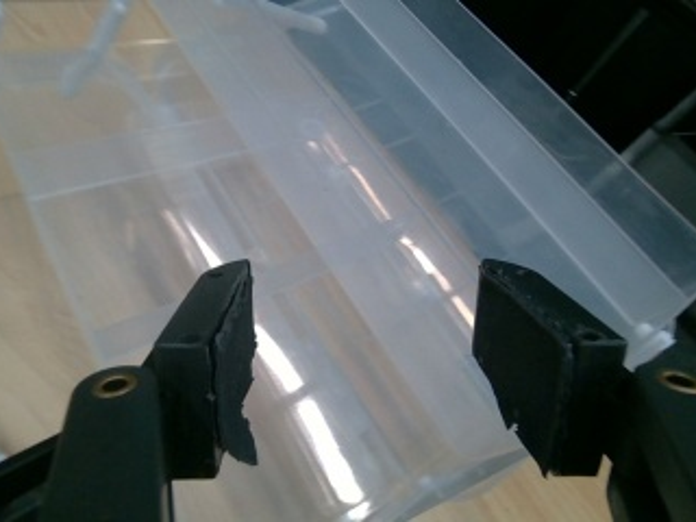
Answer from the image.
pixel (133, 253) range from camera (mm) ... 325
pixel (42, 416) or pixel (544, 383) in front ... pixel (544, 383)
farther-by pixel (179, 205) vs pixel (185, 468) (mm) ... 284
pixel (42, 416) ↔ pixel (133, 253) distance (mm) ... 118
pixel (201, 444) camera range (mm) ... 73
